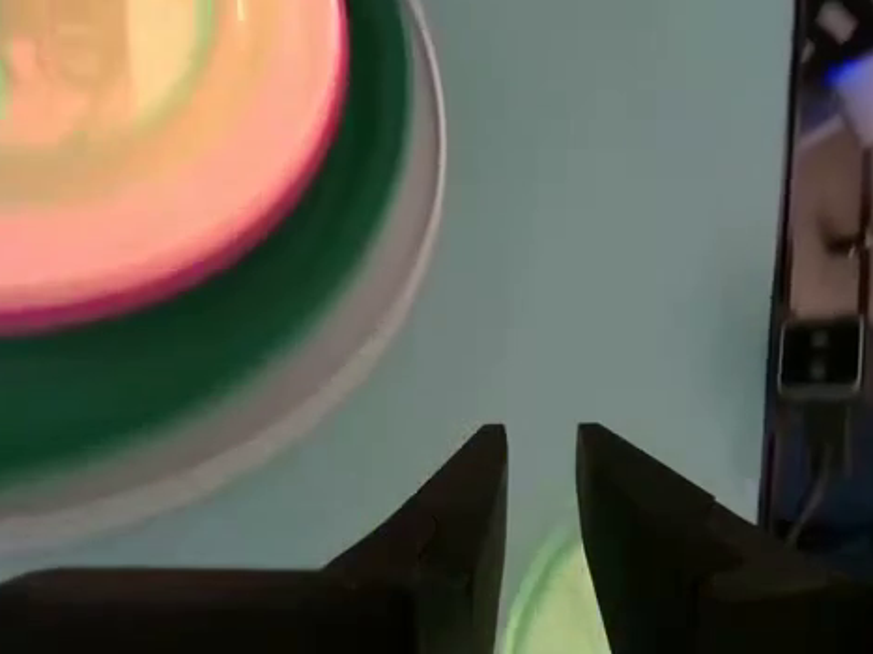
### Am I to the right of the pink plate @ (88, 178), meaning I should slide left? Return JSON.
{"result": true}

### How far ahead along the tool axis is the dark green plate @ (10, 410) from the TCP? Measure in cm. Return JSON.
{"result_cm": 2.6}

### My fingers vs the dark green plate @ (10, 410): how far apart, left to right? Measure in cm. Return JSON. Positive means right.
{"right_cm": -11.8}

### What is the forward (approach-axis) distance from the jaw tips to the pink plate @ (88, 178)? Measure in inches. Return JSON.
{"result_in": 2.5}

